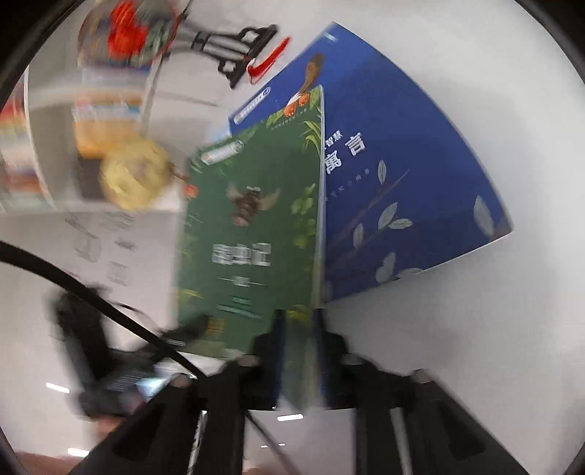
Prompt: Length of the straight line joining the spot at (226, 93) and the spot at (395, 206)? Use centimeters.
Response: I get 47.6 centimeters.

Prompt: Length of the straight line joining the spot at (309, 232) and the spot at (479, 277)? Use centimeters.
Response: I get 9.5 centimeters.

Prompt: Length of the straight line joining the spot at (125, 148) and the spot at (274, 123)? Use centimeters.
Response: I get 43.9 centimeters.

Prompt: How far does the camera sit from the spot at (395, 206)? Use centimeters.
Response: 9.4 centimeters, roughly.

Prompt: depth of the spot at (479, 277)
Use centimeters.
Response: Maybe 7.0 centimeters.

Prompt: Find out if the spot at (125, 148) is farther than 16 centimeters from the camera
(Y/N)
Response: Y

